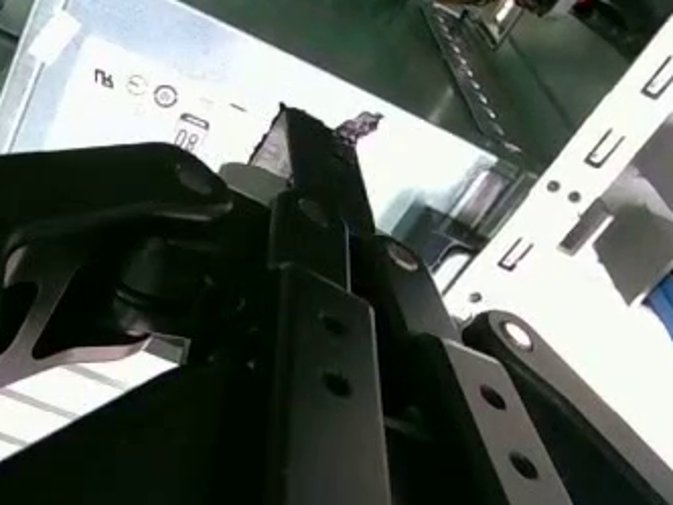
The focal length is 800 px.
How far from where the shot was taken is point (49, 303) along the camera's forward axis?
0.10 m

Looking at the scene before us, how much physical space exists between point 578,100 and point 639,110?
0.03 m

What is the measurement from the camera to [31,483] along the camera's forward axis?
0.07 m

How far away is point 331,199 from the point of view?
131mm

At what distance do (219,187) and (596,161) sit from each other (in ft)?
0.42

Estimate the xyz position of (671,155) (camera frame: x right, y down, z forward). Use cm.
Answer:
(16.0, -4.7, 40.2)

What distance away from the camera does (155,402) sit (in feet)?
0.27

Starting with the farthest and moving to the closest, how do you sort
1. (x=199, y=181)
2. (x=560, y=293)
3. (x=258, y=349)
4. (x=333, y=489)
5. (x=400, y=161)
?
(x=560, y=293) > (x=400, y=161) > (x=199, y=181) > (x=258, y=349) > (x=333, y=489)

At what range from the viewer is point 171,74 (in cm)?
20.8

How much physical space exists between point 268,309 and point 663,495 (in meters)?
0.05

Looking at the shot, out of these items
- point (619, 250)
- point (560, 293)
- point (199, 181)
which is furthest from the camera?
point (560, 293)

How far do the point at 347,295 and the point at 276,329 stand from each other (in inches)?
0.59

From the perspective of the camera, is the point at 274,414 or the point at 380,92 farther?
the point at 380,92

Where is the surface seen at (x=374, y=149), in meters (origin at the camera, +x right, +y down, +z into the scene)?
(0.010, -0.029, 0.225)

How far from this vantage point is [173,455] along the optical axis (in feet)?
0.25

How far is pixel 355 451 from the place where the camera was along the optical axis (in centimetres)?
7.6

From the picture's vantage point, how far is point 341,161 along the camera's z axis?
0.15m

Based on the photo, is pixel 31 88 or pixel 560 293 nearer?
pixel 31 88

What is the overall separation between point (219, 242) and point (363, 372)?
0.117ft

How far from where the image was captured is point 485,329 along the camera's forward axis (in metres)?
0.12

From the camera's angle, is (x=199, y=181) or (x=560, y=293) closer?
(x=199, y=181)

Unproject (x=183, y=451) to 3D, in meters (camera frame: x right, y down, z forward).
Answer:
(-0.015, 0.019, 0.077)

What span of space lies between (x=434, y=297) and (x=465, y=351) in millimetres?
19
